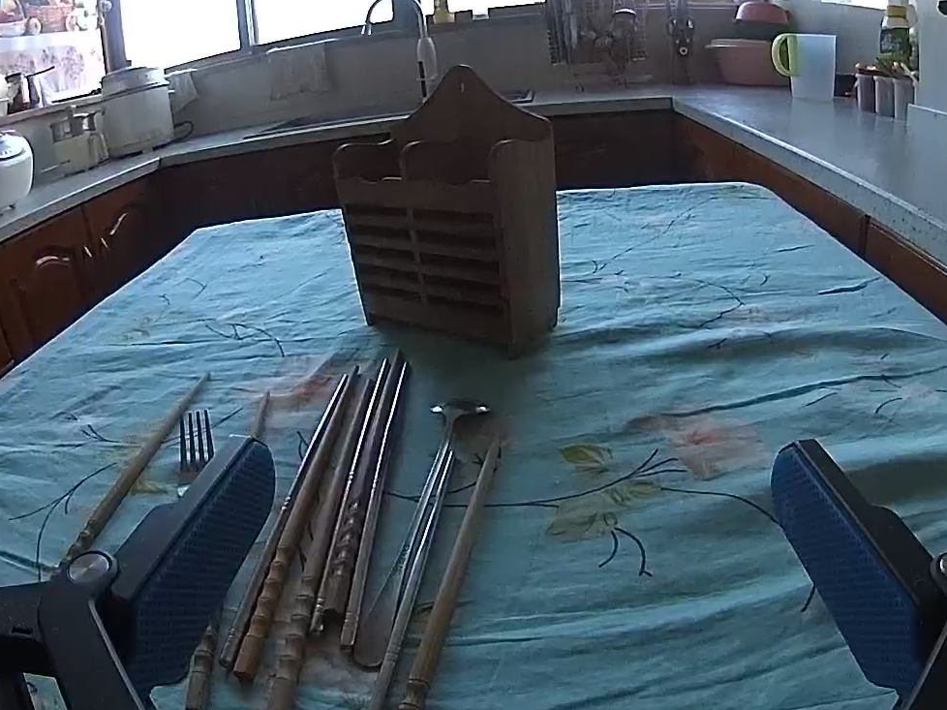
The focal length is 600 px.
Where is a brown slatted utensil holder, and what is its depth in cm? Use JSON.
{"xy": [450, 203], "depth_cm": 37.4}
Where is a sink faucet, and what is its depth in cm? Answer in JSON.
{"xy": [418, 24], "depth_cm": 175.8}
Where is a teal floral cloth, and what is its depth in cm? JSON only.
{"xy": [650, 685], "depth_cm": 16.1}
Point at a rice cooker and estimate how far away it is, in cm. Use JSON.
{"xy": [133, 94], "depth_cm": 165.6}
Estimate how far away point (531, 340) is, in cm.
40.3
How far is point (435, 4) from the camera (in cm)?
183.7
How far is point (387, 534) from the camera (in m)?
0.24
